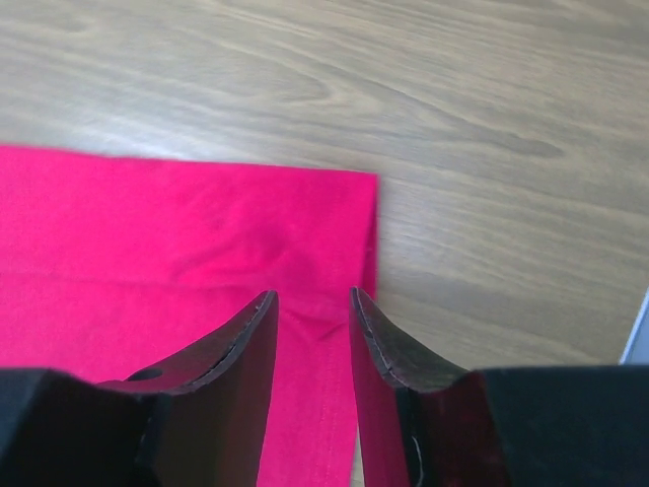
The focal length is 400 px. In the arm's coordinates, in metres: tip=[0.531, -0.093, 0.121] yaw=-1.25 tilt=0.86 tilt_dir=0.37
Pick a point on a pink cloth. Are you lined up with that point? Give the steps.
Pink cloth: pixel (129, 256)
Going straight down, the gripper lands at: (327, 276)
Gap right in the picture ≈ -0.119 m
Gap up in the picture ≈ 0.013 m
Picture right, in the arm's axes = (cos(yaw), sin(yaw)) = (cos(-1.25), sin(-1.25)) = (0.315, -0.949)
Picture up, in the arm's axes = (-sin(yaw), cos(yaw)) = (0.949, 0.315)
Move = gap right * picture right + gap up * picture up = -0.119 * (0.315, -0.949) + 0.013 * (0.949, 0.315) = (-0.025, 0.117) m
New position = tip + move = (0.531, -0.093) + (-0.025, 0.117) = (0.506, 0.024) m
Distance to move = sqrt((-0.025)^2 + 0.117^2) = 0.120 m
Lined up (within 0.02 m)? 0.120 >= 0.02, so no
